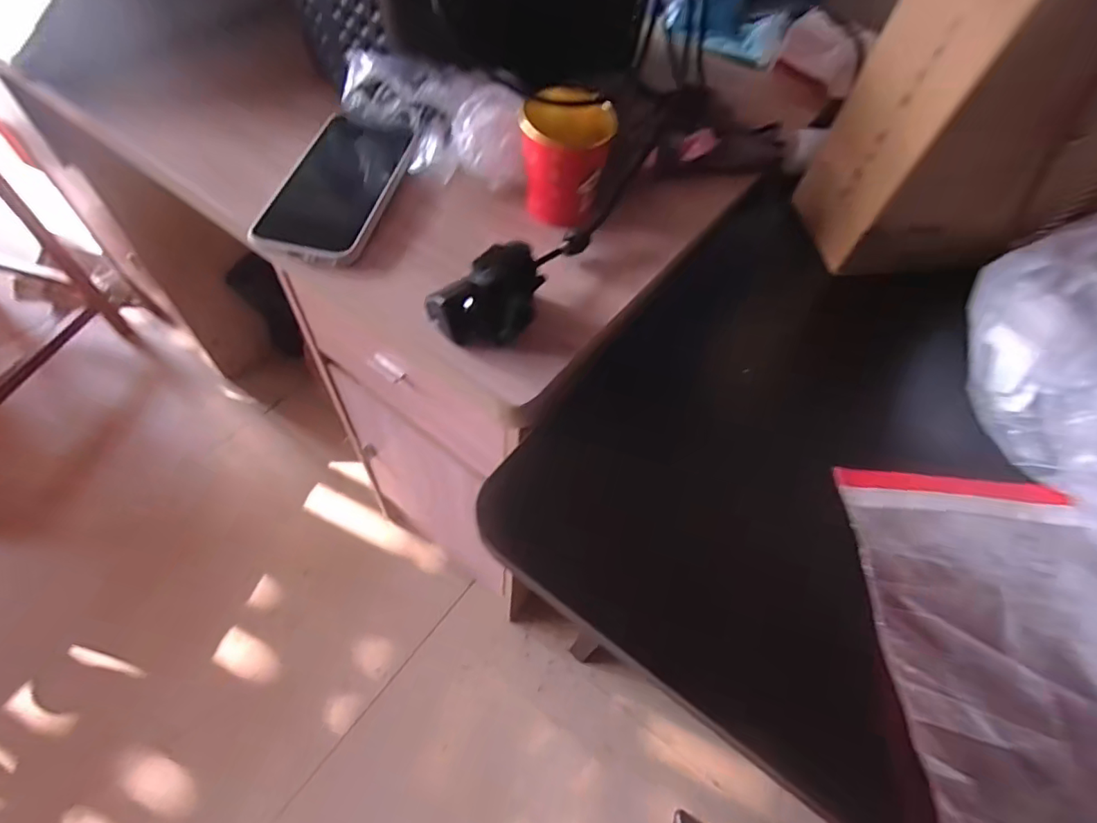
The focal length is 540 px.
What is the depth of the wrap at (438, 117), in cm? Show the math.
Opposite edges: (341, 98), (521, 144)
Actual size: about 14.3 cm
Size in pixels = sqrt((521 - 341)^2 + (144 - 98)^2) = 186 px
Distance from the camera = focal length * actual size / size in pixels = 540 * 14.3 / 186 = 41.5 cm
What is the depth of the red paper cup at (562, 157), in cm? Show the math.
Opposite edges: (568, 87), (568, 227)
Actual size: about 10.3 cm
Size in pixels = 227 - 87 = 140 px
Distance from the camera = focal length * actual size / size in pixels = 540 * 10.3 / 140 = 39.7 cm
